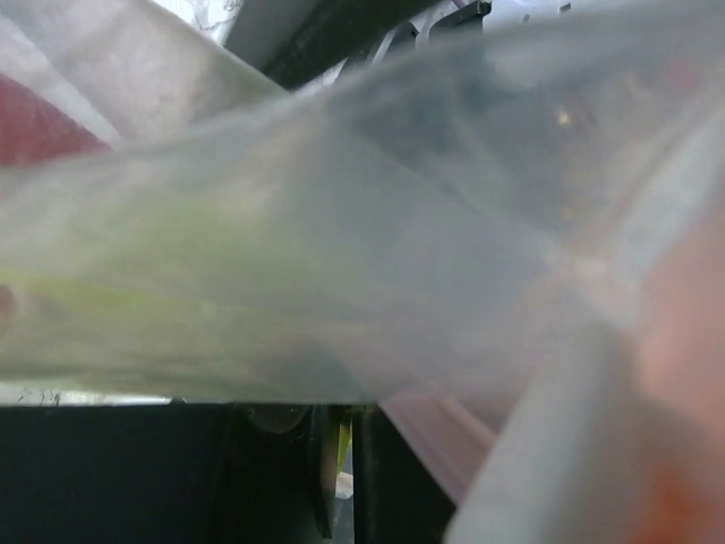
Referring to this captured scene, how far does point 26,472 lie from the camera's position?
1.21 inches

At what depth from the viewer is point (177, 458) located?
0.031 m

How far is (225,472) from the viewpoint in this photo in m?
0.035

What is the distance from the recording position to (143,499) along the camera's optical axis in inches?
1.16

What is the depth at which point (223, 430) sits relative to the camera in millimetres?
33

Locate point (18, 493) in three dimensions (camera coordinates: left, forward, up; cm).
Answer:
(2.4, 3.0, -1.5)

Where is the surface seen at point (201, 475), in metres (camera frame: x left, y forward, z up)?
(0.012, 0.031, -0.014)

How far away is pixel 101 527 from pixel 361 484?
0.056ft

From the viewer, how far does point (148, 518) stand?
0.029 meters

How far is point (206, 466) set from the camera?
0.103 ft

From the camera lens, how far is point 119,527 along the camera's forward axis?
0.029 meters

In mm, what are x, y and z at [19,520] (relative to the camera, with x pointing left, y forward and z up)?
(23, 29, -16)

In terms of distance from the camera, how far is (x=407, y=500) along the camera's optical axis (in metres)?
0.030
